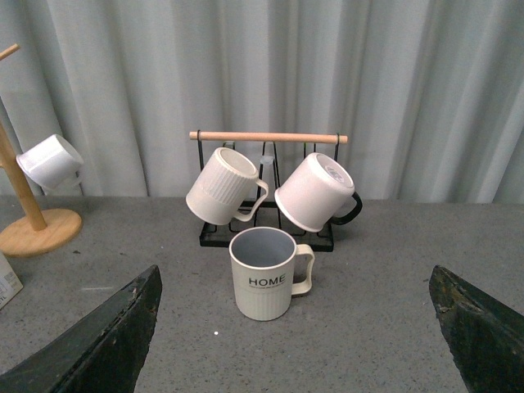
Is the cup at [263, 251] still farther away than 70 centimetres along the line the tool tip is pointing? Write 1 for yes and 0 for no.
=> 0
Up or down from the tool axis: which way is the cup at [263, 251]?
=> down
